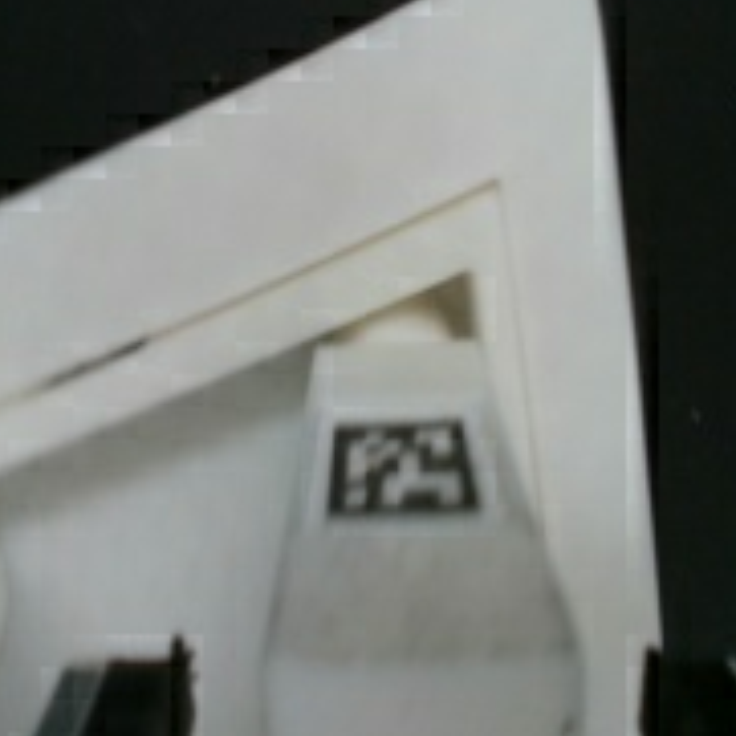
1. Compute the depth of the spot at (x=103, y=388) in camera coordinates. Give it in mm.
It's about 123 mm away.
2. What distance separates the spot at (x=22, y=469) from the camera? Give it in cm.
Roughly 15.4 cm from the viewpoint.
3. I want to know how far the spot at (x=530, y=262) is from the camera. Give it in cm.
Close to 11.9 cm.
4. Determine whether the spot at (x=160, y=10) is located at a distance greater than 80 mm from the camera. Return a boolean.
true
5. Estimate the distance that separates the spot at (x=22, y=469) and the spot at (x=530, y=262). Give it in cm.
It's about 12.0 cm.
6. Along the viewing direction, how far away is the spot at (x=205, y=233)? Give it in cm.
The camera is 11.8 cm from the spot at (x=205, y=233).
